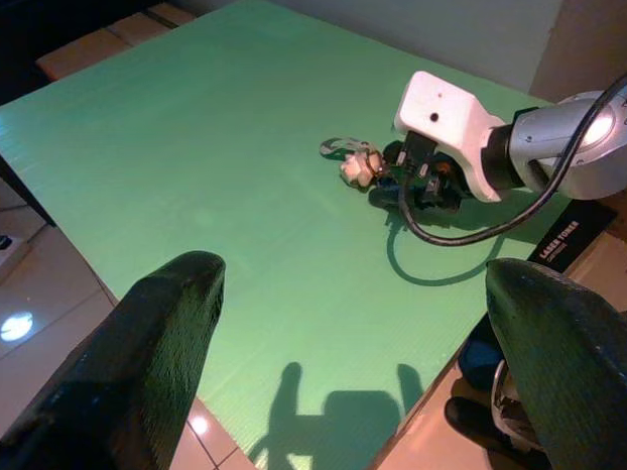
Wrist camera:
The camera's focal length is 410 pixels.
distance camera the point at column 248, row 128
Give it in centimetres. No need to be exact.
~47 centimetres
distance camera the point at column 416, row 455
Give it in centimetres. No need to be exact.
~73 centimetres
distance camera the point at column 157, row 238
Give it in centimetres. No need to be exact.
~38 centimetres
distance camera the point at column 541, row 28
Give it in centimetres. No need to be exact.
~43 centimetres
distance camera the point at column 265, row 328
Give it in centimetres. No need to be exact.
~31 centimetres
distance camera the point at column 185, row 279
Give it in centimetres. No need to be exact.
~8 centimetres
